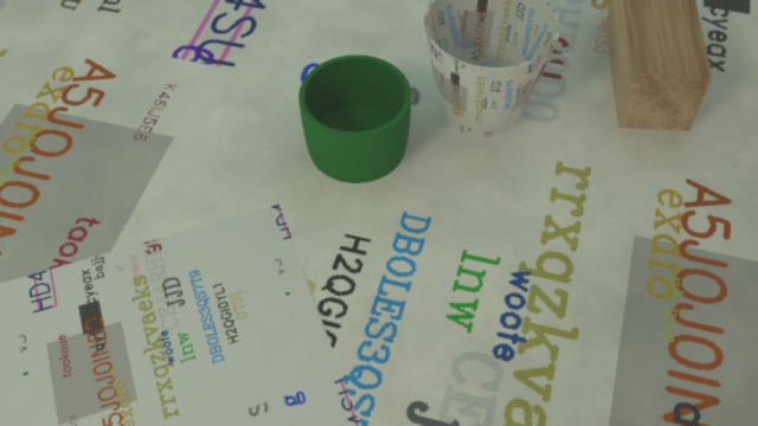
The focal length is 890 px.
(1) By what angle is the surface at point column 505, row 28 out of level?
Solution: 78°
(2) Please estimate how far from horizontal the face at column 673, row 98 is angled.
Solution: 90°
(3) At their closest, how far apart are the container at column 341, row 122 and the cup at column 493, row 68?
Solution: 0.6 inches
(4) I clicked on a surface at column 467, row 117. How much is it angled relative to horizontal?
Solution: 77°
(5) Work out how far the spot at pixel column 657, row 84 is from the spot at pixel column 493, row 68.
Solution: 3.5 inches
